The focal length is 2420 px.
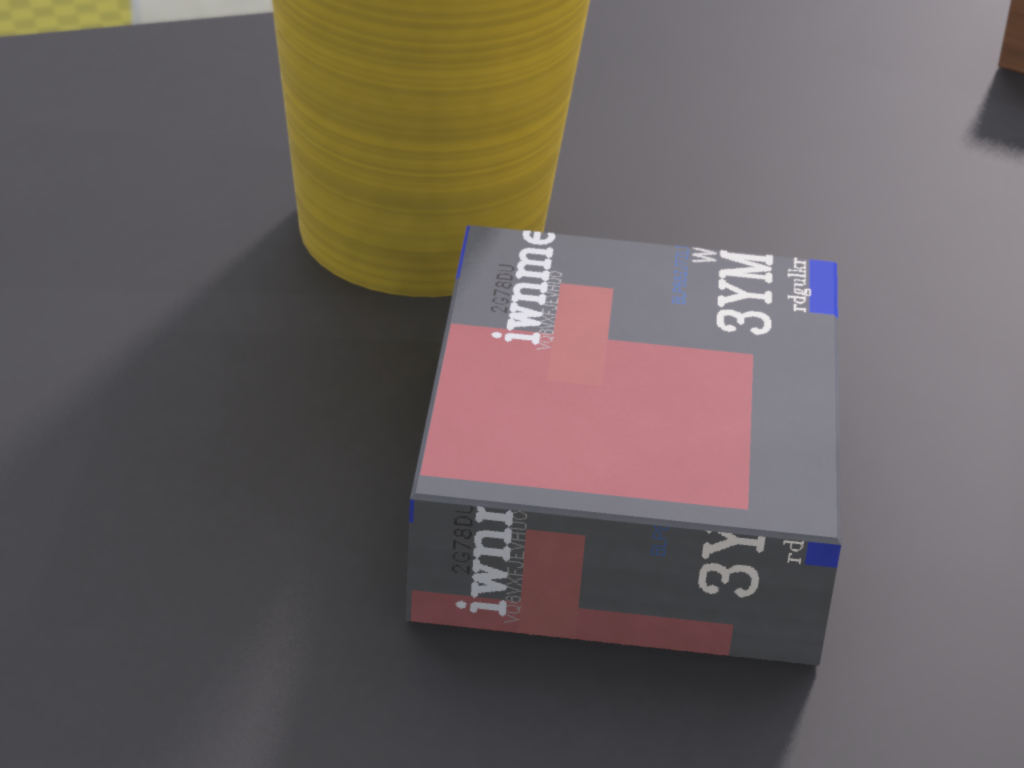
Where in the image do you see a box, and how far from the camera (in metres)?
(632, 448), 0.417 metres

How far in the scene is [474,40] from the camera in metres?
0.458

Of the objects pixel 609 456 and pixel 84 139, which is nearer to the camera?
pixel 609 456

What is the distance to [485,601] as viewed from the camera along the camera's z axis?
417 mm

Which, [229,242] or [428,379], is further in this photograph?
[229,242]

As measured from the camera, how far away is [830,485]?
1.353 ft

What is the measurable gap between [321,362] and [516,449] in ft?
0.254

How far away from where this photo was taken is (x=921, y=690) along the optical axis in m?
0.416

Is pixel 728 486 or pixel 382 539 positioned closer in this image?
pixel 728 486

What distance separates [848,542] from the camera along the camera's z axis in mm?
446

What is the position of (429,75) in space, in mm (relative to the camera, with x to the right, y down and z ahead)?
(-16, -59, 462)

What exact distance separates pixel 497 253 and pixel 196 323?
0.067 metres

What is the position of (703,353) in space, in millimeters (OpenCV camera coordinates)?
(35, -6, 441)

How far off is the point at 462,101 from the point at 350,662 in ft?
0.384

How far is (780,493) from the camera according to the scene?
1.345ft

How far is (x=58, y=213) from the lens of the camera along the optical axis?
0.518 meters

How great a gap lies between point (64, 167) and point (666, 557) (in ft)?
0.632

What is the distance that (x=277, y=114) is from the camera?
55.5 centimetres
